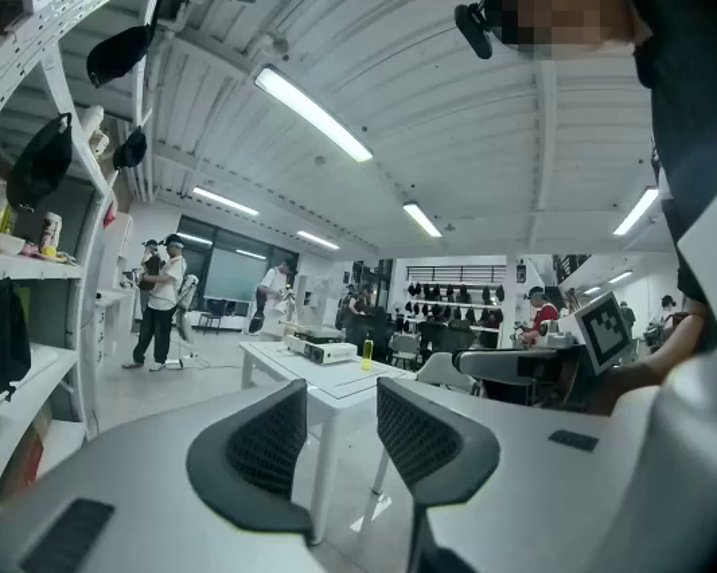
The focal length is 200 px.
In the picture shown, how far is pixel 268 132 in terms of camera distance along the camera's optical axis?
188.4 cm

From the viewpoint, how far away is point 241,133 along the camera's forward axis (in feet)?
6.128

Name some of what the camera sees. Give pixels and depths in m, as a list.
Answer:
- white table (280, 361): 0.867 m

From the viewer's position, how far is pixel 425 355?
3.352 meters

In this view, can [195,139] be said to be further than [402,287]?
No

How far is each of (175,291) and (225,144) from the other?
2.003m

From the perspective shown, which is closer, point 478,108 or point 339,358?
point 339,358

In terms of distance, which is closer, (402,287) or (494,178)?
(494,178)

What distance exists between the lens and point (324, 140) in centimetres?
203.4

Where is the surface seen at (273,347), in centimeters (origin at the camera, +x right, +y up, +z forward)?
(-48.2, -35.7, 108.2)

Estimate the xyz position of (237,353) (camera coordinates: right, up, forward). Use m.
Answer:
(-2.062, -1.172, 3.062)

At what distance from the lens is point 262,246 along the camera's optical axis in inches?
192.58

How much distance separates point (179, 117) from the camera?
1413 mm

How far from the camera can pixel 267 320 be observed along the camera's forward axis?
2586 millimetres

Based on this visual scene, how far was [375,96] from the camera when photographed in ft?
4.578

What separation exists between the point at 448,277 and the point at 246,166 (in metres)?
4.520

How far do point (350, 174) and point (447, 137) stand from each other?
1.394 metres

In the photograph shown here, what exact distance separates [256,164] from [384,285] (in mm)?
3589
